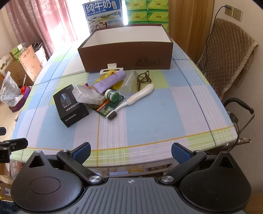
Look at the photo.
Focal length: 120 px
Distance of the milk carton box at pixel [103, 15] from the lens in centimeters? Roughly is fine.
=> The camera is 55cm from the milk carton box at pixel [103, 15].
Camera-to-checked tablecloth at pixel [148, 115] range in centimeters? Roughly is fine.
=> Looks like 34cm.
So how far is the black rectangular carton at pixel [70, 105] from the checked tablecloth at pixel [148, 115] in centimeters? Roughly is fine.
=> I get 22cm.
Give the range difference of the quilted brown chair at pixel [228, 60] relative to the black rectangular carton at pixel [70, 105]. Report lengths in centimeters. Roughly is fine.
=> It's 27cm farther away.
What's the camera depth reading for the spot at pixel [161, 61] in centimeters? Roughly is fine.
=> It's roughly 42cm from the lens.
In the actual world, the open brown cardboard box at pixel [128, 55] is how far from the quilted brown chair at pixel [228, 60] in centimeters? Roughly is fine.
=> Looks like 72cm.
